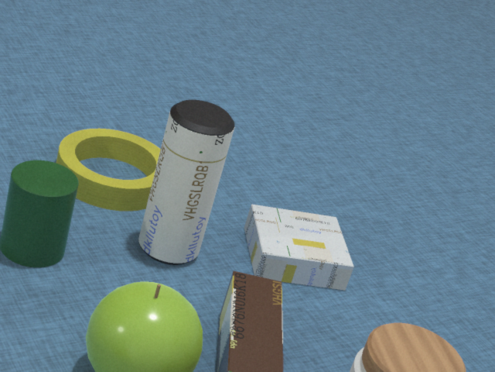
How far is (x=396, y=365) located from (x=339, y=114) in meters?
0.63

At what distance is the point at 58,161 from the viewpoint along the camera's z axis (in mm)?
927

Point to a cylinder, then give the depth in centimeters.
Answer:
[38, 213], 78.5 centimeters

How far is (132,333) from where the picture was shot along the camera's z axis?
26.60 inches

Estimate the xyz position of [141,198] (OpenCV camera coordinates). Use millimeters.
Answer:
(-95, 11, 916)

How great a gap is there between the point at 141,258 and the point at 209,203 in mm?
77

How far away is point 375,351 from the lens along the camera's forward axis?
615 millimetres

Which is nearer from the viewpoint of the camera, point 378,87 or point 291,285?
point 291,285

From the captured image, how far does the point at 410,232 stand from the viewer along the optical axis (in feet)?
3.33

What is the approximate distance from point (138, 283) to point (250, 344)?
92 millimetres

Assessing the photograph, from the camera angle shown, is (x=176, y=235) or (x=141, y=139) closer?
(x=176, y=235)

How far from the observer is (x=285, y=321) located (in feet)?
2.75

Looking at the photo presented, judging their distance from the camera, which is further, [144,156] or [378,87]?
[378,87]

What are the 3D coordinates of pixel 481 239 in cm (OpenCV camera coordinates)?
(23.7, 5.5, 104.0)

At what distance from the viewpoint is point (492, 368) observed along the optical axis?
0.85 metres

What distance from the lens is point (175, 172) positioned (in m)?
0.82

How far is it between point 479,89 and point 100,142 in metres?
0.63

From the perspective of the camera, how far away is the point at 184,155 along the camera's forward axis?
2.649 feet
